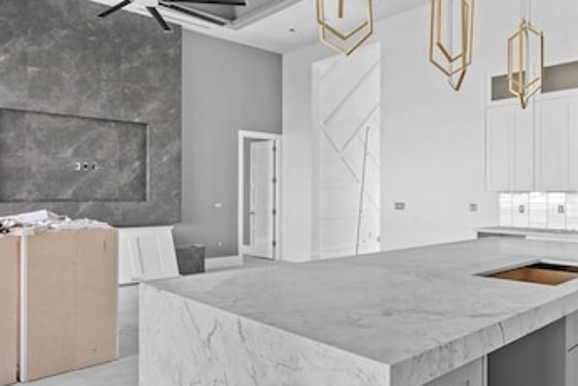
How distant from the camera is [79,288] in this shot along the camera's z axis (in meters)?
3.84

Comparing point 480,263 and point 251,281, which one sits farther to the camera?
point 480,263

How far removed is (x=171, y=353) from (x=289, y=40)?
7.18 m

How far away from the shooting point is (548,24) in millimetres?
5167

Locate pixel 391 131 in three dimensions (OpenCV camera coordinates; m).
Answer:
(1.45, -0.87, 7.02)

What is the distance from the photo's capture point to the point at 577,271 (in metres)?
2.51

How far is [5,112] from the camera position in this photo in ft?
21.7

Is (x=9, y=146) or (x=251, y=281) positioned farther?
(x=9, y=146)

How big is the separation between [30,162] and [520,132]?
589 cm

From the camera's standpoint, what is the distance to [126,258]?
7.04m

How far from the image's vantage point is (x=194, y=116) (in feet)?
26.8

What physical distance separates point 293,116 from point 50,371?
6.06m

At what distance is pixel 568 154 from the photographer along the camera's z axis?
192 inches

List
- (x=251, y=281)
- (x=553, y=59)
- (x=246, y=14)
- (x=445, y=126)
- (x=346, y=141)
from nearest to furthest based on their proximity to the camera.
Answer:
(x=251, y=281) < (x=553, y=59) < (x=445, y=126) < (x=246, y=14) < (x=346, y=141)

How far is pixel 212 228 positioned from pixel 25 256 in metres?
4.78

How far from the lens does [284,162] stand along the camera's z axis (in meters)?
9.13

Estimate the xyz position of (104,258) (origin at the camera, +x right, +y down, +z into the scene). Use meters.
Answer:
(-1.31, 0.47, 3.94)

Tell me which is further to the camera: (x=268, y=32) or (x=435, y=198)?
(x=268, y=32)

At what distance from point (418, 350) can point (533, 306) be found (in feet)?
1.99

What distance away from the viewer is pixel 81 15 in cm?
697

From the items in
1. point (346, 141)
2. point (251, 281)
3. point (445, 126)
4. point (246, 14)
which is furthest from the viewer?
point (346, 141)

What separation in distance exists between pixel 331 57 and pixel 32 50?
4.09 m

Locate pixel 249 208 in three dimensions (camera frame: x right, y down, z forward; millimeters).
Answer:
(-727, 293, 10305)
